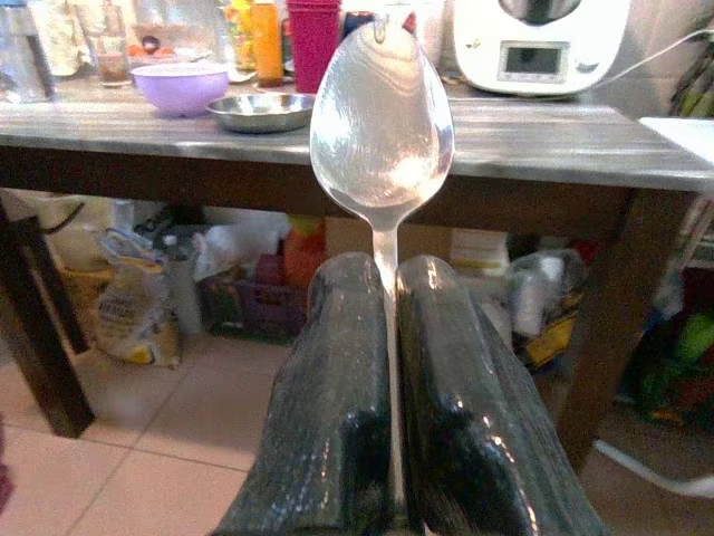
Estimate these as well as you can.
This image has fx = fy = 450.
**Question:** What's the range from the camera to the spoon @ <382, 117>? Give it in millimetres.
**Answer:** 122 millimetres

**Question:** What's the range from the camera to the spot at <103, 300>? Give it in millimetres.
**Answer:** 1160 millimetres

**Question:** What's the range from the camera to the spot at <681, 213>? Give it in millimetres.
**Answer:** 500 millimetres

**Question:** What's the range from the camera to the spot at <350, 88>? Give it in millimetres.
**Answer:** 125 millimetres

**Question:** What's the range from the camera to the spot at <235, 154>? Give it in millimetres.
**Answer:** 549 millimetres

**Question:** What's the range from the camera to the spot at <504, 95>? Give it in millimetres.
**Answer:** 848 millimetres

